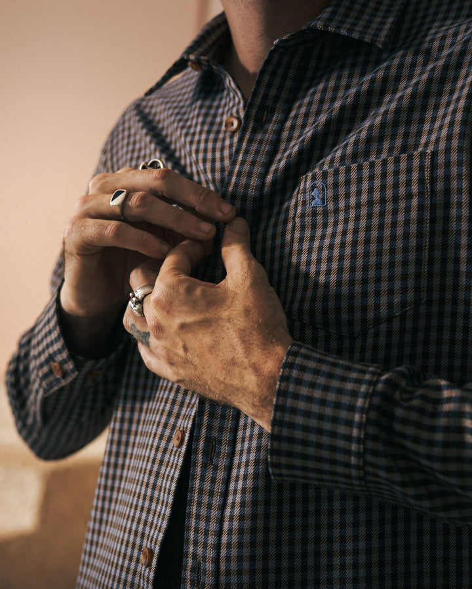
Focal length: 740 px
Edge to edge, how wide is the chest pocket at pixel x=360, y=243, in centimeters? Answer: about 11.9 centimetres
How far would I have to move to get from the chest pocket at pixel x=360, y=243 to the shirt cuff at pixel x=320, y=420 in a straight line, in centimeters? Answer: about 15.2 centimetres
